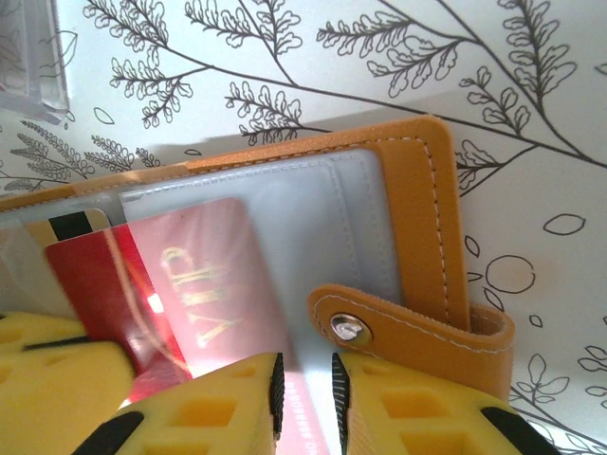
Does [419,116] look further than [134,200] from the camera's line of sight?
No

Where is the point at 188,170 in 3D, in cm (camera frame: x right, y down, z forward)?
(-2.8, -1.4, 8.8)

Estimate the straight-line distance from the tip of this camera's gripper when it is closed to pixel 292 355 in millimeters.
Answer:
6

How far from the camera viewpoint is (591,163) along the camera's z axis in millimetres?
63

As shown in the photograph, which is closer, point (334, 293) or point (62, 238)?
point (334, 293)

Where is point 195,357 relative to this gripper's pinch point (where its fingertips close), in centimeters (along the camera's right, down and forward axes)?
(-3.1, 0.0, 0.8)

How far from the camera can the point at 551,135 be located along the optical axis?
0.210ft

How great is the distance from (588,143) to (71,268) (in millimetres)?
121

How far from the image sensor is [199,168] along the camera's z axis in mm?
86

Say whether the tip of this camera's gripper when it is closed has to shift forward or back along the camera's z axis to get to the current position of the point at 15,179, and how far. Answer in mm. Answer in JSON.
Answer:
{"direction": "forward", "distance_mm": 30}

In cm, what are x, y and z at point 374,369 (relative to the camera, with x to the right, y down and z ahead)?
(1.4, 3.0, 7.9)

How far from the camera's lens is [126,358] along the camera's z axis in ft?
0.342

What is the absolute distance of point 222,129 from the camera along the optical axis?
8.7cm

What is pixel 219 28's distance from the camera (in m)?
0.079

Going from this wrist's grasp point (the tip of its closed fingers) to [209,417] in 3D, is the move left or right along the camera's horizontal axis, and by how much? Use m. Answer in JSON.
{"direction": "left", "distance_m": 0.020}

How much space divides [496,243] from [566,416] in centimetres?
4.4

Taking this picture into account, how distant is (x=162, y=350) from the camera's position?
102 millimetres

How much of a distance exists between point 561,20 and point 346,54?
3.5 cm

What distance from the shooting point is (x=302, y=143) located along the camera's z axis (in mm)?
77

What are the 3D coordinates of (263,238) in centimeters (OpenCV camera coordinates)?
(-1.0, 0.3, 8.4)

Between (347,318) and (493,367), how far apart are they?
0.097ft

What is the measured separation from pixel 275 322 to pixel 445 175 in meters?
0.052

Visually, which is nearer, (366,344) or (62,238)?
(366,344)

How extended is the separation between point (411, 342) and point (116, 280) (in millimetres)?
75

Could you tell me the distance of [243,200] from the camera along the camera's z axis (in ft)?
0.269
